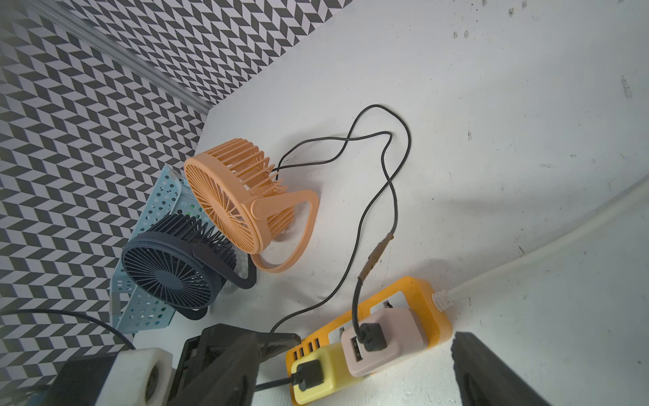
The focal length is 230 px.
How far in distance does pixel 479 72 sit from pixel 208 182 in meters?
0.30

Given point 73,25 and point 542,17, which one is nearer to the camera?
point 542,17

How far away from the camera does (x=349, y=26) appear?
386 millimetres

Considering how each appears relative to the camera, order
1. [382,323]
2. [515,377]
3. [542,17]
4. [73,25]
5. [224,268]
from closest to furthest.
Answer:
[515,377]
[382,323]
[542,17]
[224,268]
[73,25]

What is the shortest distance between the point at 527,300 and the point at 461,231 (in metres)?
0.06

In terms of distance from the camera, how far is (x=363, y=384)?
204 millimetres

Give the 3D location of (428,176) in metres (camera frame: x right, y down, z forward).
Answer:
(0.091, -0.032, 0.224)

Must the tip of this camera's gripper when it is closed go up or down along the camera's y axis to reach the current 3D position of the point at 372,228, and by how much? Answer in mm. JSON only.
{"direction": "up", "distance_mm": 33}

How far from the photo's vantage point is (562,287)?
0.15 metres

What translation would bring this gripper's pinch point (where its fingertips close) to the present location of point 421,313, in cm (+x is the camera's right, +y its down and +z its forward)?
(5.6, 1.8, 7.0)

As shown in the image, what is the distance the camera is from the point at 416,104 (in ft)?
0.84

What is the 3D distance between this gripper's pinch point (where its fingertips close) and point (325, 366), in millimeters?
81

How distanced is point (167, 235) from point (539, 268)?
37.4 centimetres

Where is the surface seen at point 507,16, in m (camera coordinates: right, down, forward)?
(0.170, -0.181, 0.226)

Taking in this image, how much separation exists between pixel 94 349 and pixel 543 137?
92.4 centimetres

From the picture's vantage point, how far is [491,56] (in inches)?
8.74

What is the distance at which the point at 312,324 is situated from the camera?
25.2 centimetres

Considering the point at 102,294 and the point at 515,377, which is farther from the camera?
the point at 102,294

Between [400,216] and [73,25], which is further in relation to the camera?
[73,25]

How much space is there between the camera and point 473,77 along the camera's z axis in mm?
227

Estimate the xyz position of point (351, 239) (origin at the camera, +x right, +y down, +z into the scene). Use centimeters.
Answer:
(1.8, 3.0, 25.5)

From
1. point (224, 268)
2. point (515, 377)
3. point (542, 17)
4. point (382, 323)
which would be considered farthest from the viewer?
point (224, 268)

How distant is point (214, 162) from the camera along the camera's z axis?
0.23 meters

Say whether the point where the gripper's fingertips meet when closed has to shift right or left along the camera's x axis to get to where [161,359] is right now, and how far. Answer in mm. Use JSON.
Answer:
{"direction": "left", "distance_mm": 132}

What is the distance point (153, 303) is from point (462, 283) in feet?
1.73

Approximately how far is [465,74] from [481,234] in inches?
6.17

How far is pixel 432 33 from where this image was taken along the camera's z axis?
275 millimetres
